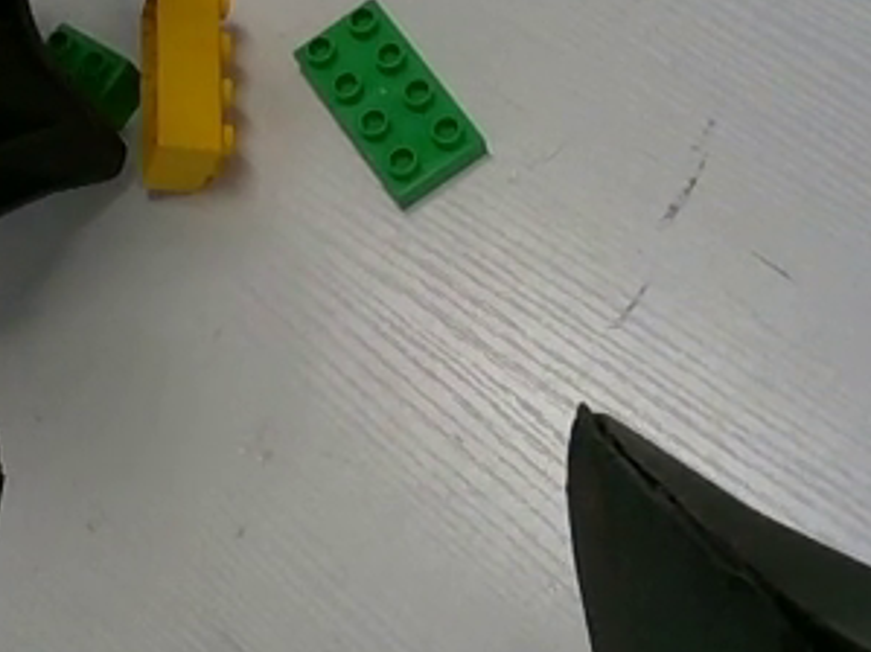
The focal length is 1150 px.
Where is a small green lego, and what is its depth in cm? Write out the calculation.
Position in the image: (365, 68)
Edge pixels: (346, 134), (431, 73)
Apparent span = √((431 − 346)² + (134 − 73)²) = 105 px
True span ≈ 3.2 cm
Distance from the camera = focal length × true span / apparent span = 1150 × 3.2 / 105 = 35.0 cm
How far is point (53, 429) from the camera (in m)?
0.356
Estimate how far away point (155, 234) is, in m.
0.367
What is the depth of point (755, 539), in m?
0.100
